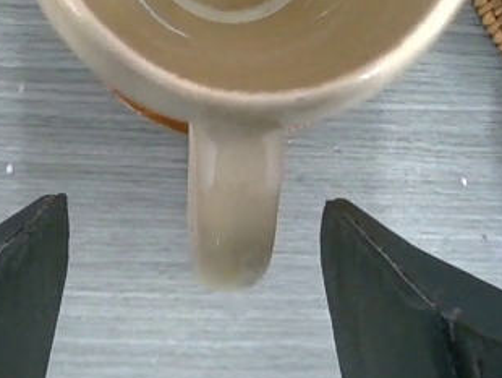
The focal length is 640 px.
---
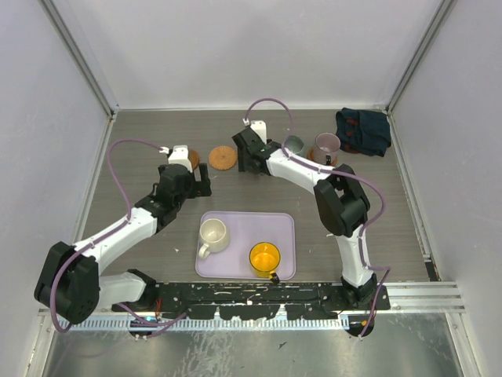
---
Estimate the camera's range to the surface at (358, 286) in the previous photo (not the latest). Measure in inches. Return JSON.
{"value_in": 4.7}
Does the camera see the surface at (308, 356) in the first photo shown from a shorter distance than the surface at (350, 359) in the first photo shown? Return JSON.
{"value": false}
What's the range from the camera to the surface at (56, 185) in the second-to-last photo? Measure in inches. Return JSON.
{"value_in": 8.2}
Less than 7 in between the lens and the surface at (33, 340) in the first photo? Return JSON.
{"value": true}
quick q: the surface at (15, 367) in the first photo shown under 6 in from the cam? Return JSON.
{"value": true}
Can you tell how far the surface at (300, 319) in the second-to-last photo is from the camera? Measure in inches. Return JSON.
{"value_in": 8.9}
